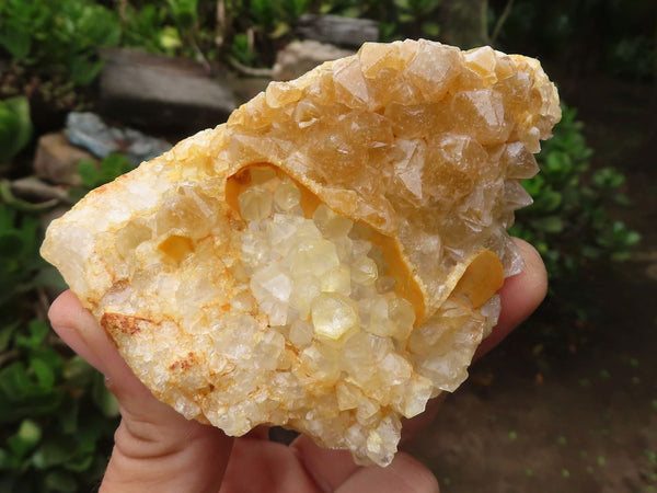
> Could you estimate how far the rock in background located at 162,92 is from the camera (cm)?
112.3 centimeters
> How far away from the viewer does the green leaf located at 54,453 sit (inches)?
29.2 inches
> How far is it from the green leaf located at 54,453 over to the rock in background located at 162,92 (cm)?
52.1 centimeters
